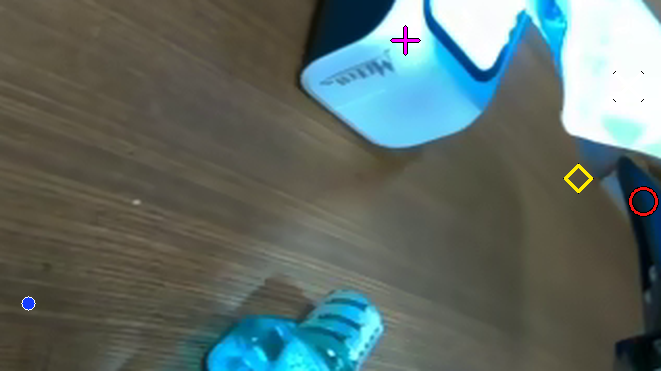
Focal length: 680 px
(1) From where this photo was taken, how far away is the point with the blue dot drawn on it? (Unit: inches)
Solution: 8.3 inches
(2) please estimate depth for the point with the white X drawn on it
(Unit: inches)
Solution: 8.0 inches
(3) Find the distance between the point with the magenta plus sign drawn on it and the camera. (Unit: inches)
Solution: 11.5 inches
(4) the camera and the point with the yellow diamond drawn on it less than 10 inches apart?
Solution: no
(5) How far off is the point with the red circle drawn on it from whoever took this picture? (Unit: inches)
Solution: 10.6 inches
